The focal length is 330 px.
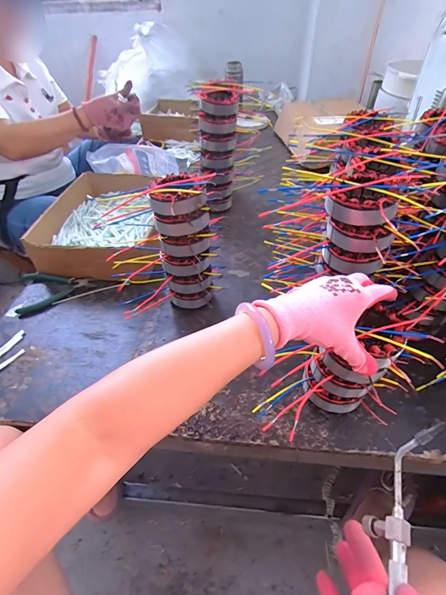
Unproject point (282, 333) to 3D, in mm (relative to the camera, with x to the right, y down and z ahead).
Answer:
(57, 35, 316)

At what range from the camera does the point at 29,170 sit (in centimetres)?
100.9

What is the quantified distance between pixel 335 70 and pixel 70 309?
146.9 cm

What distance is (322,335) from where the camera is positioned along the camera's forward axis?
1.083 ft

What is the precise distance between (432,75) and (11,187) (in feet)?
4.109

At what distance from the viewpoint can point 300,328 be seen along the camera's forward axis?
319 millimetres

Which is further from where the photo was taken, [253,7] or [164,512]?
[253,7]

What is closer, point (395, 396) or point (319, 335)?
point (319, 335)

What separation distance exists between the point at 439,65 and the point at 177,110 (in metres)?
0.895

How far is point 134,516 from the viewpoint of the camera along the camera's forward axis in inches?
33.84

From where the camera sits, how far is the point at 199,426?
1.513 ft

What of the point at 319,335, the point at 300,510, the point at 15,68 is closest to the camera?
the point at 319,335

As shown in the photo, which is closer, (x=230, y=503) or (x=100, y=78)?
(x=230, y=503)

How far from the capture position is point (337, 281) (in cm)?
35.6

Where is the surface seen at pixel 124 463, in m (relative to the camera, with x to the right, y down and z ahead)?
(-0.078, 0.132, 0.259)

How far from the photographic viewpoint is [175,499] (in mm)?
754

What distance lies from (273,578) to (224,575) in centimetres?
11.4

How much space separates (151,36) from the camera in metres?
1.425

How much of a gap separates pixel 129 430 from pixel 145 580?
0.771 metres

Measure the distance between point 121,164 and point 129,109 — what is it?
135 mm

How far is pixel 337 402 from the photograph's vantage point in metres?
0.452

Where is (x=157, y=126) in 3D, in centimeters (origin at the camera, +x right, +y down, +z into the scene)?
(-24.1, -63.1, 120.4)

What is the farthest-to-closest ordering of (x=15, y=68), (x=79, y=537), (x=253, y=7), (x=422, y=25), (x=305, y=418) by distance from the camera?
1. (x=253, y=7)
2. (x=422, y=25)
3. (x=15, y=68)
4. (x=79, y=537)
5. (x=305, y=418)
